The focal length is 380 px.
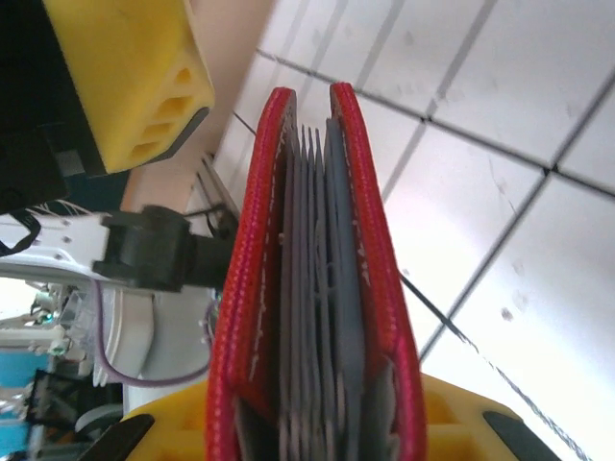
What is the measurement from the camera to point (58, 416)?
2685 millimetres

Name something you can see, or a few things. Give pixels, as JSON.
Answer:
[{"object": "card holder", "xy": [307, 269]}]

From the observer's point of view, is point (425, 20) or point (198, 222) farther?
point (198, 222)

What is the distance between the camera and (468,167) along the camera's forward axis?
0.234m

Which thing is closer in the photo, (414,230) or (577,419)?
(577,419)

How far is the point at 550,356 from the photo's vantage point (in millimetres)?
176

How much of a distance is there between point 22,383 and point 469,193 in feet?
13.324

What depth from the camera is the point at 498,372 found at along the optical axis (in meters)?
0.195

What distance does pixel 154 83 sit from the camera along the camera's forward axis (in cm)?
9.2

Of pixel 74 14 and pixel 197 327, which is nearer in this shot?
pixel 74 14

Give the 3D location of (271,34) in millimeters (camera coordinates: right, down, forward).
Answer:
(-53, -295, 556)

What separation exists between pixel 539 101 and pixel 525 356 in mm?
136

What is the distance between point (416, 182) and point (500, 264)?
86 mm

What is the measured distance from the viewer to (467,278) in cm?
21.9

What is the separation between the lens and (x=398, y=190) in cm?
27.9

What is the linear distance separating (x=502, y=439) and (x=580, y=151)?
18.0cm

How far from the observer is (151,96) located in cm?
9.5

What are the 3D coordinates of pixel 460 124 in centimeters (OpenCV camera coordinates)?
(10.0, -7.2, 24.5)
